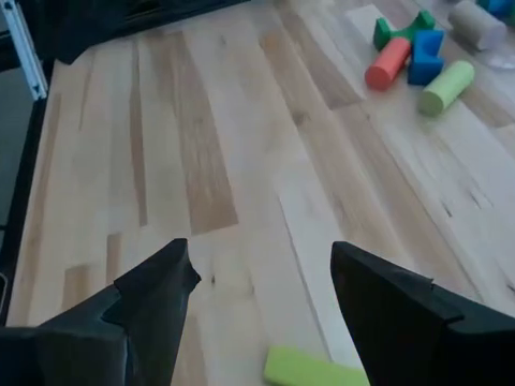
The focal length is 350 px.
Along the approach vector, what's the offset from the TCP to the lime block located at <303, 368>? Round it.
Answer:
About 9 cm.
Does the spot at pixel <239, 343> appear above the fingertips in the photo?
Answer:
No.
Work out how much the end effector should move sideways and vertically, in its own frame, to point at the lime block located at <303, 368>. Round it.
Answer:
Move the gripper 4 cm right and 14 cm down.
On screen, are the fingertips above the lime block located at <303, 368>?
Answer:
Yes.
